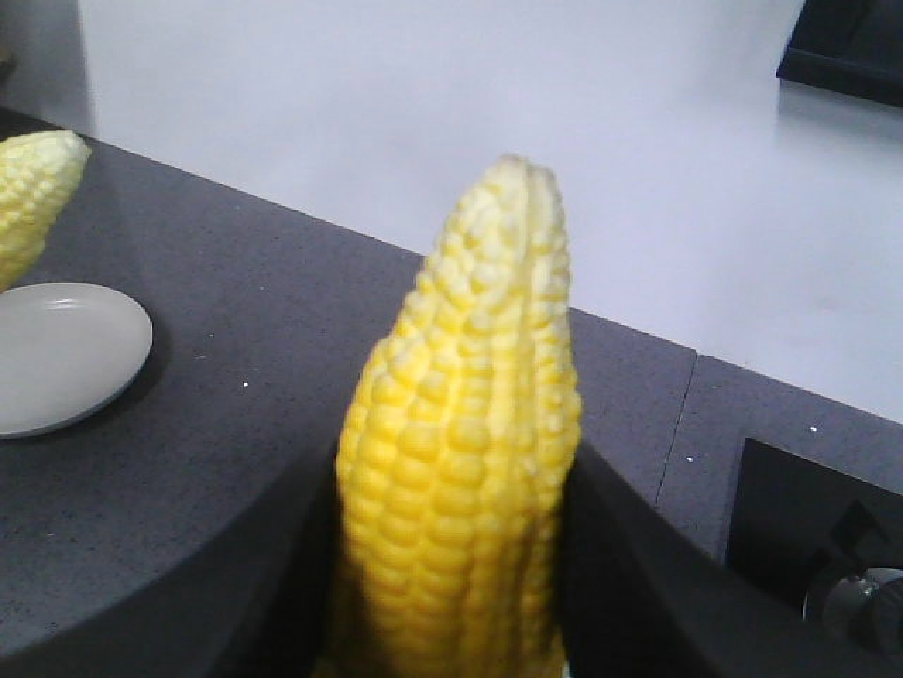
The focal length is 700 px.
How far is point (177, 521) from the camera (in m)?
0.54
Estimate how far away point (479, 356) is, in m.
0.10
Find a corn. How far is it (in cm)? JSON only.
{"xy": [459, 438], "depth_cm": 9.1}
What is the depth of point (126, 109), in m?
0.94
